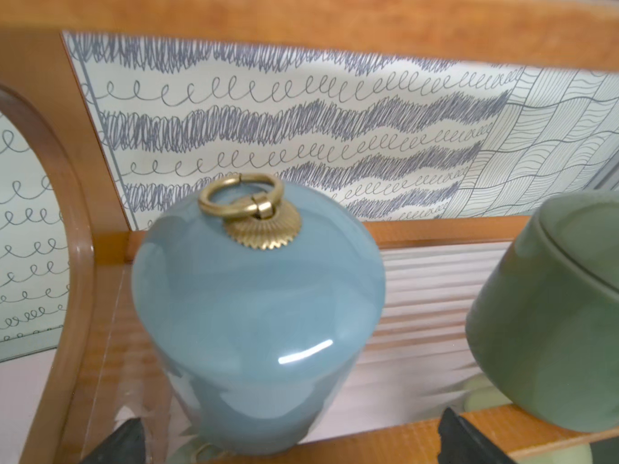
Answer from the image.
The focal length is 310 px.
(1) Hey, is the green canister at (601, 318) within 6 cm of your fingertips right now?
Solution: No
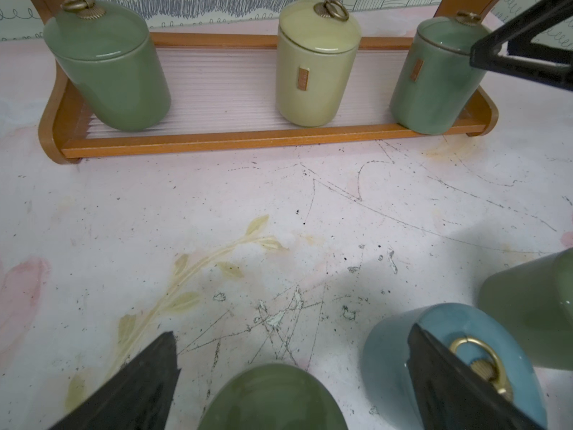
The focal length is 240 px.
(2) Hey, is the green canister at (97, 38) within 30 cm of your fingertips right now?
Solution: Yes
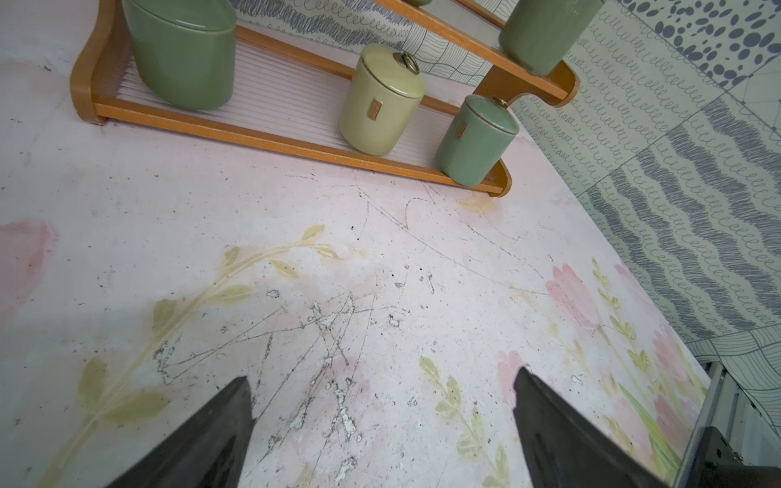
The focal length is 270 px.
(3) Hey, is the green canister at (484, 129) within 60 cm of your fingertips right now?
Solution: Yes
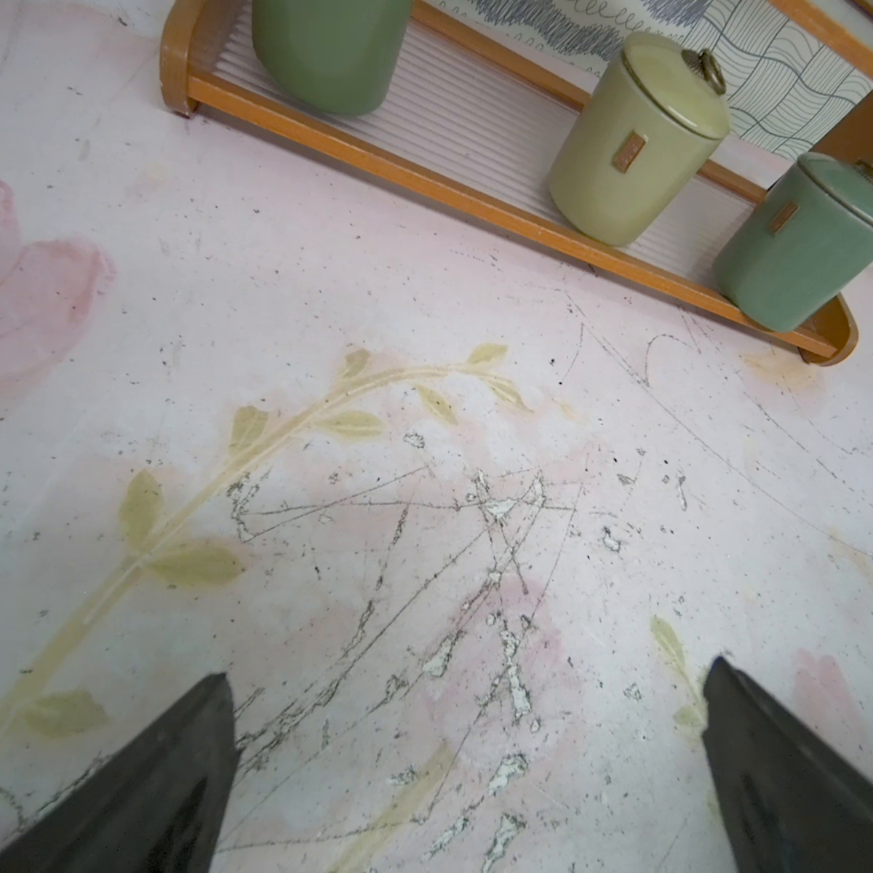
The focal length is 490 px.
(4) Hey, is the green canister at (325, 44) within 20 cm of your fingertips right now?
Solution: No
